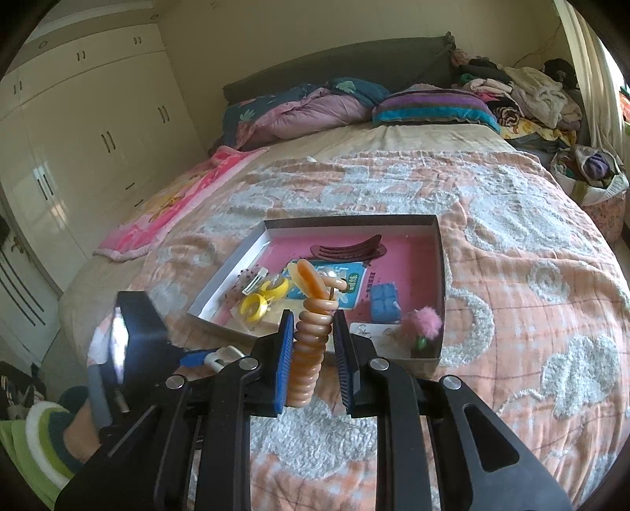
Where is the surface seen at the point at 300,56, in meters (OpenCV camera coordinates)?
(-0.120, -1.862, 1.650)

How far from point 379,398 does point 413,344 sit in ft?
0.490

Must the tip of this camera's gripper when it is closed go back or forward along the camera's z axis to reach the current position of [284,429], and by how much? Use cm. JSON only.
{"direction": "forward", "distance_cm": 6.1}

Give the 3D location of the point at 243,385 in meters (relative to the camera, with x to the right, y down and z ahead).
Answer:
(-0.022, 0.040, 0.066)

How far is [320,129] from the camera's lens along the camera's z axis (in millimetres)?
1214

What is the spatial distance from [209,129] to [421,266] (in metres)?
2.969

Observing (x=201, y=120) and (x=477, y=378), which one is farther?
(x=201, y=120)

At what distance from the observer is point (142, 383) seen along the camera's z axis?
0.119m

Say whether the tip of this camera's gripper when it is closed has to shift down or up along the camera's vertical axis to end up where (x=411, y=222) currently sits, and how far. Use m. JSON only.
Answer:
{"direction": "up", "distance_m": 0.090}

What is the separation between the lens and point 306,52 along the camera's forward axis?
1612mm

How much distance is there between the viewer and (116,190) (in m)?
1.663

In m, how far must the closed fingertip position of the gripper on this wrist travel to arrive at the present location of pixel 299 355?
0.023

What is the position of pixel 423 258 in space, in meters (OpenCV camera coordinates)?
(0.149, 0.001, 0.305)

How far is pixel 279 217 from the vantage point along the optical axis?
504 mm

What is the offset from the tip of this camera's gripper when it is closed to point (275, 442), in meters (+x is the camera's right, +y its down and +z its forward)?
(-0.038, 0.141, 0.051)

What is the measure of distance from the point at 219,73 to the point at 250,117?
1.532 metres

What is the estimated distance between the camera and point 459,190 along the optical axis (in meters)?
0.416

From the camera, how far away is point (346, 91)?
106.9 centimetres

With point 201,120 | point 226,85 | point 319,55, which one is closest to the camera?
point 319,55

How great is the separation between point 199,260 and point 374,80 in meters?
1.885

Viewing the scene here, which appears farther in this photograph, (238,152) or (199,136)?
(199,136)

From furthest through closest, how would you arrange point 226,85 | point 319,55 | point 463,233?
1. point 226,85
2. point 319,55
3. point 463,233

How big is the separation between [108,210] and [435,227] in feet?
8.141

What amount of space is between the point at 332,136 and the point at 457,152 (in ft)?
2.181

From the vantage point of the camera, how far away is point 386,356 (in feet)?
0.669

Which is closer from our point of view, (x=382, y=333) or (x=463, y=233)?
(x=382, y=333)

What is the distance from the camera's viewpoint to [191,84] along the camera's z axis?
2.023m
